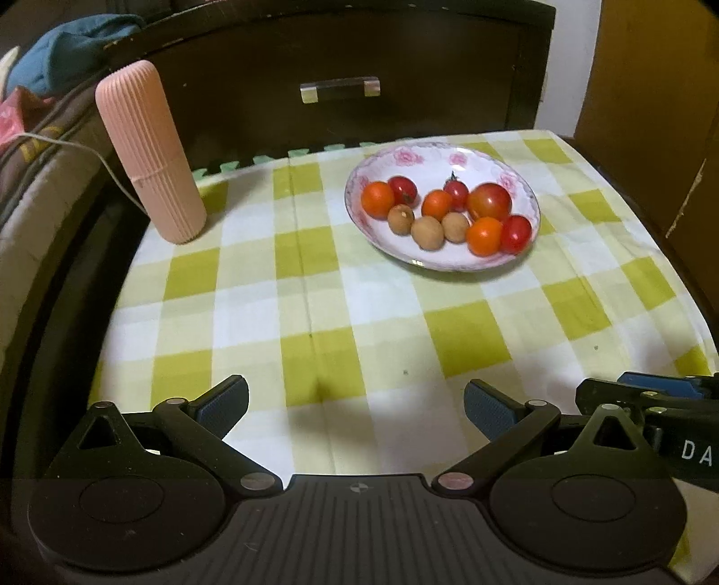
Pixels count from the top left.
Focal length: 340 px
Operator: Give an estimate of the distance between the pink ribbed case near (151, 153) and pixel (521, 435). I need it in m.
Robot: Straight line: 0.31 metres.
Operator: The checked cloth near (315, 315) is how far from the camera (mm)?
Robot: It's roughly 261 millimetres from the lens.
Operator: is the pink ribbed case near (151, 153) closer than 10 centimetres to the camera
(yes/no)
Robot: No
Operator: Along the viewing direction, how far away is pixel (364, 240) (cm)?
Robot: 30 centimetres from the camera.
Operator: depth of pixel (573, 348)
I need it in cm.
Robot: Around 23 centimetres.
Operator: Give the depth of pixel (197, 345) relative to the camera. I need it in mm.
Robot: Roughly 246 millimetres from the viewpoint.
